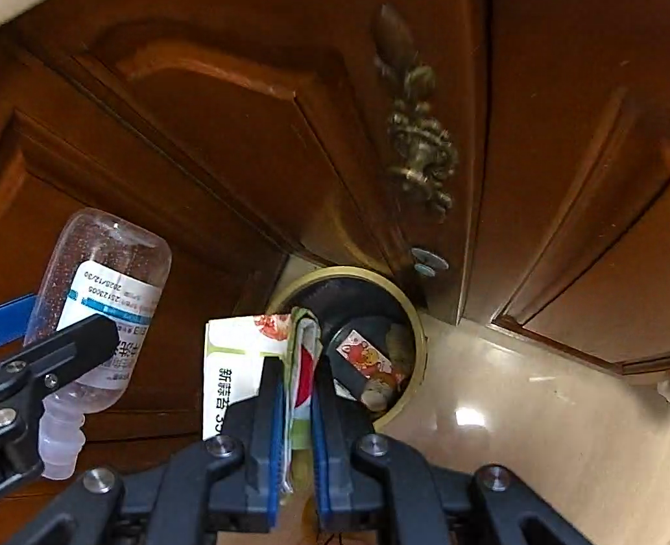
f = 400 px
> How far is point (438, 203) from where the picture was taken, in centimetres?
Maybe 22.6 centimetres.
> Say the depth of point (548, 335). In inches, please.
About 20.8 inches.
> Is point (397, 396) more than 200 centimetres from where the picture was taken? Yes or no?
no
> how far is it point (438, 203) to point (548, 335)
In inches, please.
It's about 16.6 inches.
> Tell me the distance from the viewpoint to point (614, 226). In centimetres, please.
I'd estimate 19.2 centimetres.
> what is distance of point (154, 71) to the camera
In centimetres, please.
The camera is 22.4 centimetres from point (154, 71).
